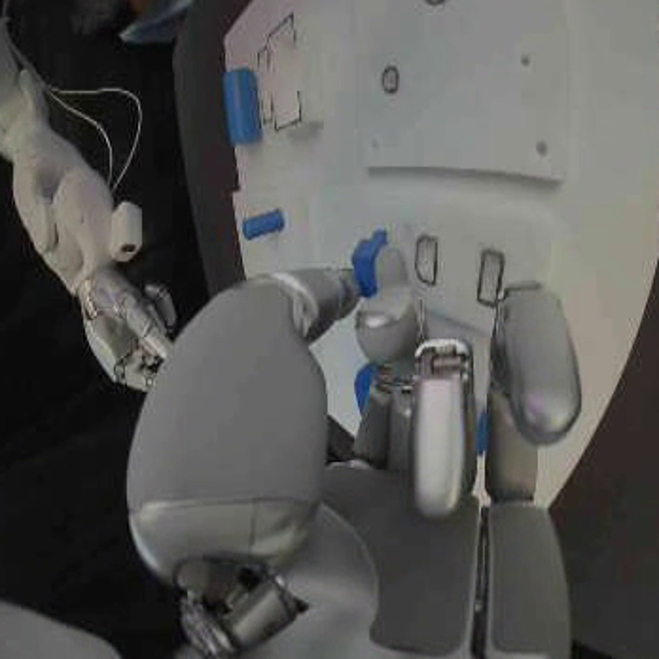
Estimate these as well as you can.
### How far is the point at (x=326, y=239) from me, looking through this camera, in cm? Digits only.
20.2

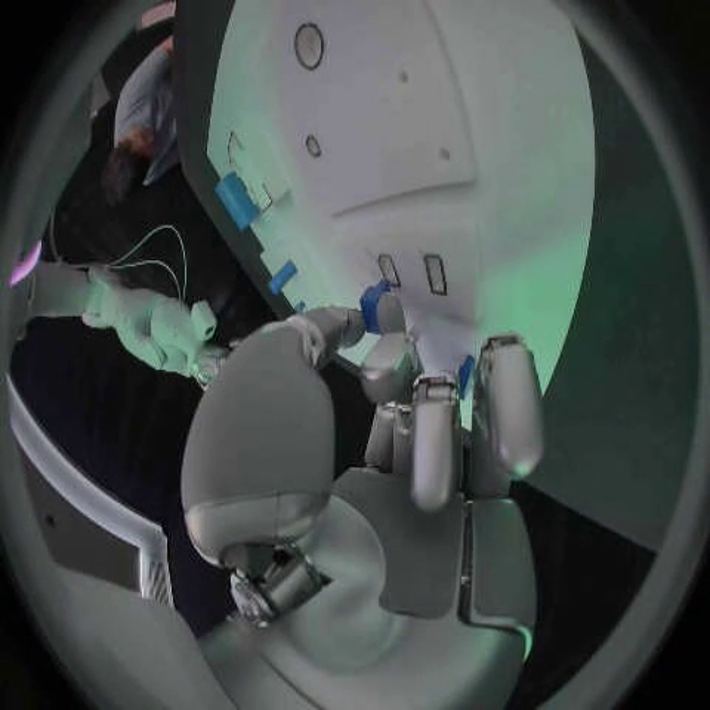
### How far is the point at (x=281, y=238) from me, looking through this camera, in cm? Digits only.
22.7

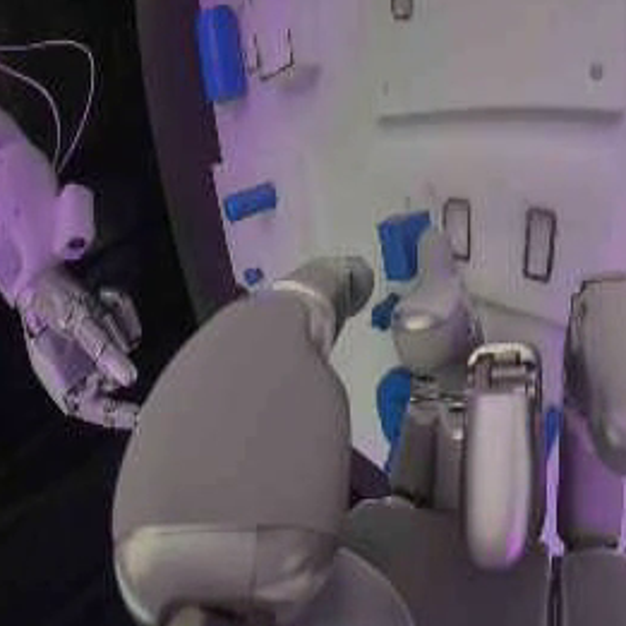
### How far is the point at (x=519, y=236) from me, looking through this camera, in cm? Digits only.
10.8

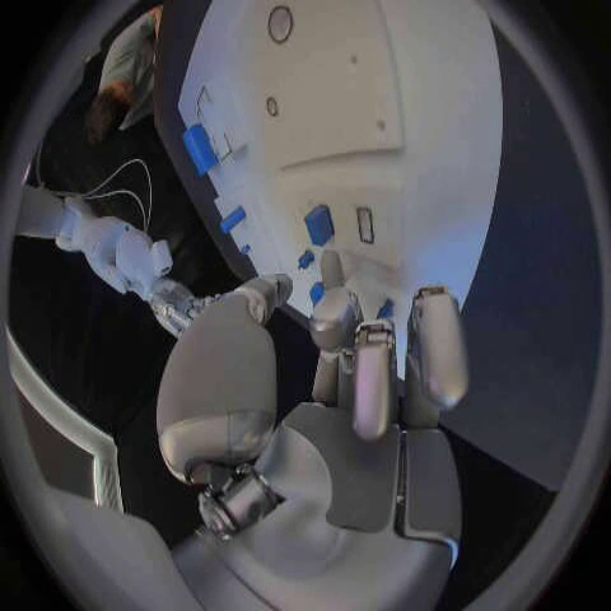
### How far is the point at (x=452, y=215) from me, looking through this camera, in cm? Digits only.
7.2

